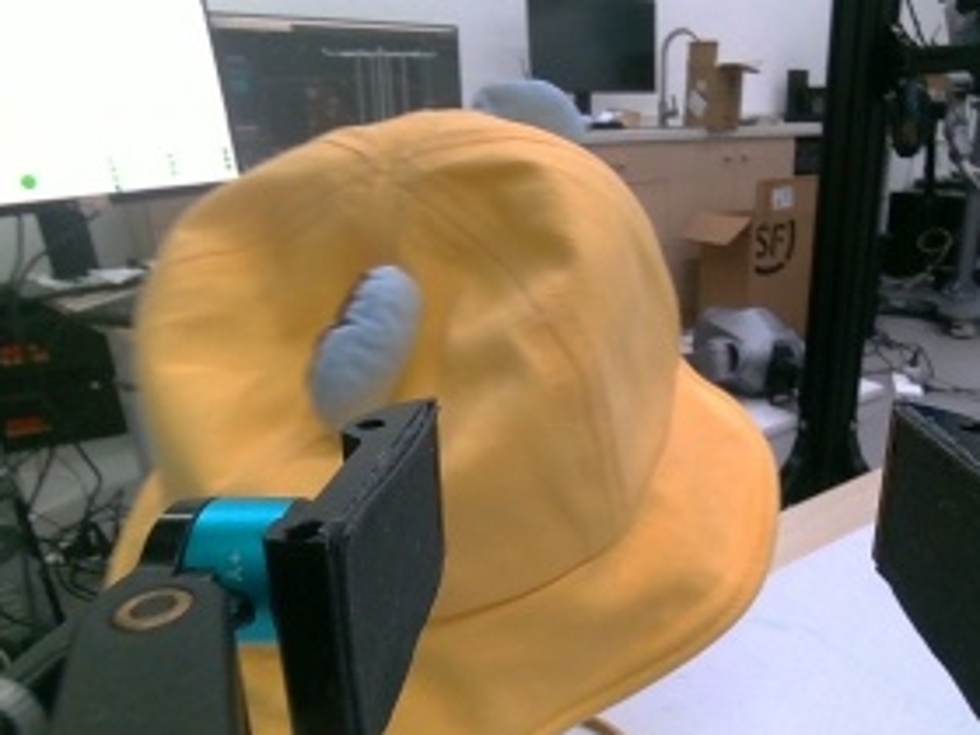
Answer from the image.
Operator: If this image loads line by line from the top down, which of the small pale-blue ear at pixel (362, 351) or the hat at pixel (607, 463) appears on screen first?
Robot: The small pale-blue ear.
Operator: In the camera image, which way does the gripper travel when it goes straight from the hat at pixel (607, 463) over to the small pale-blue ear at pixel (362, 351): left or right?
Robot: Left.
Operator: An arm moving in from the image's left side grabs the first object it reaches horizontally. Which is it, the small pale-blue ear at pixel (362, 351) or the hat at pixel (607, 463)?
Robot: The small pale-blue ear.
